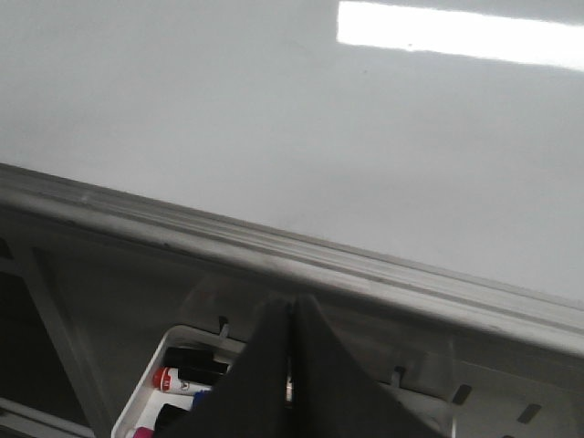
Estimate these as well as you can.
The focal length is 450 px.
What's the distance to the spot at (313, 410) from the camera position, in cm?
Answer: About 6.8 centimeters
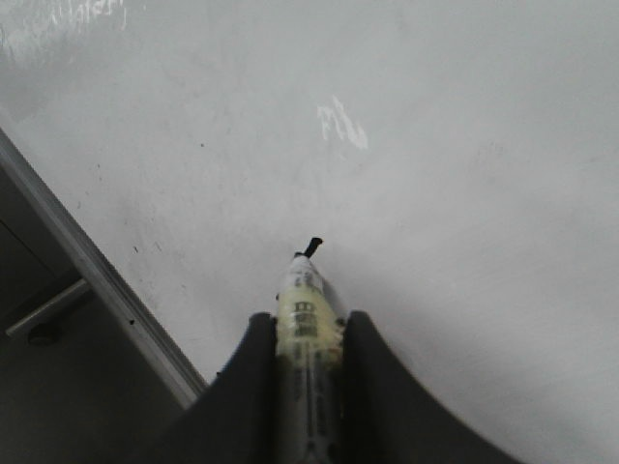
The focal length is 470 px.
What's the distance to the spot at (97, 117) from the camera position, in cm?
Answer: About 28.8 centimeters
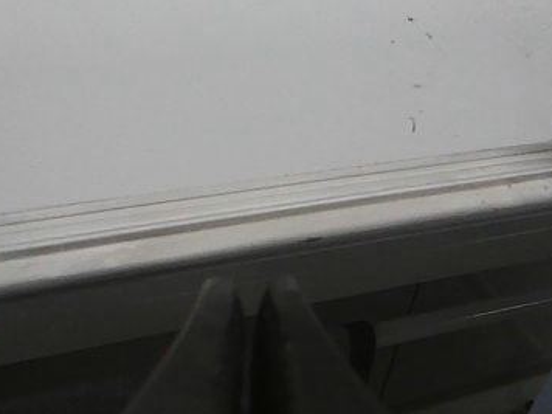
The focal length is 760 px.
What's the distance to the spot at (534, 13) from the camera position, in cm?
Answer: About 23.0 centimeters
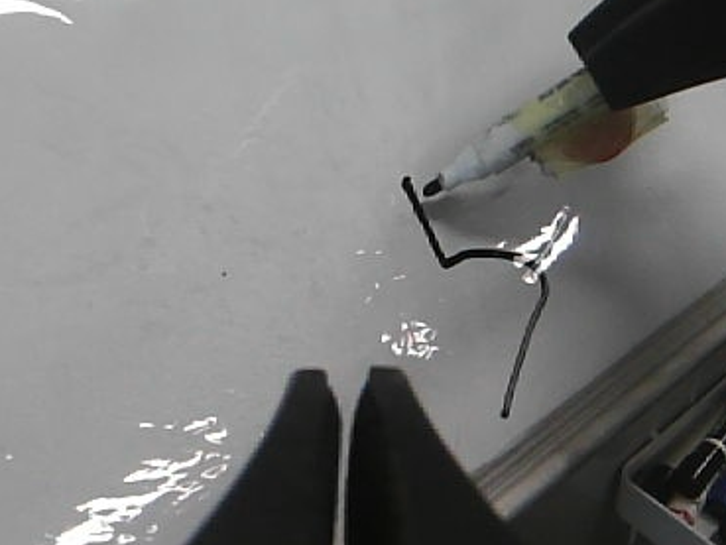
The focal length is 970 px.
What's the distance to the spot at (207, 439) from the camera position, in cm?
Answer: About 27.7 centimeters
